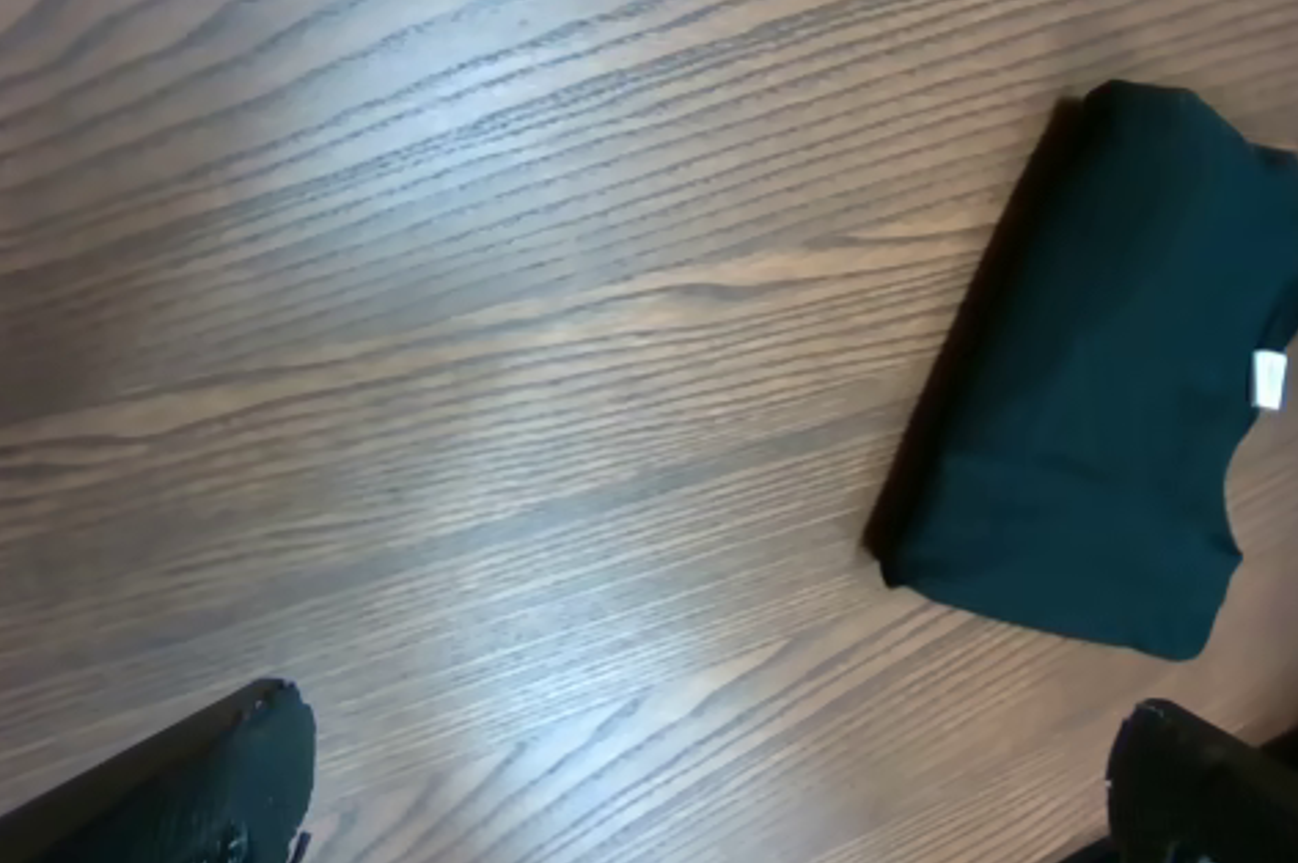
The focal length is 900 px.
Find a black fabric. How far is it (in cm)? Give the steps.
Position in the image: (1189, 245)
Opposite edges: (1003, 619), (1254, 146)
Apparent size = √((1254 − 1003)² + (619 − 146)²) = 535 px
Real size ≈ 22.3 cm
Depth = focal length × real size ÷ apparent size = 900 × 22.3 ÷ 535 = 37.5 cm
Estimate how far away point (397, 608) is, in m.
0.309
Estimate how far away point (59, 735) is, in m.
0.274
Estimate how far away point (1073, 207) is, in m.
0.354
